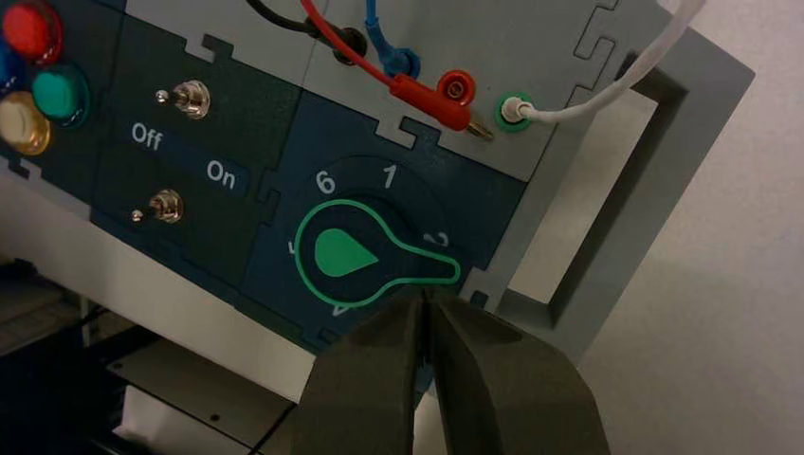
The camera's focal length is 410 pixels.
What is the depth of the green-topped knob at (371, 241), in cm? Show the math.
Physical size ≈ 3.4 cm
Opposite edges: (362, 203), (384, 293)
Size in pixels = √((384 − 362)² + (293 − 203)²) = 93 px
Depth = focal length × physical size ÷ size in pixels = 410 × 3.4 ÷ 93 = 15.0 cm
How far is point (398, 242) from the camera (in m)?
0.144
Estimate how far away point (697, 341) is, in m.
0.215
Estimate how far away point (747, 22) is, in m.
0.187
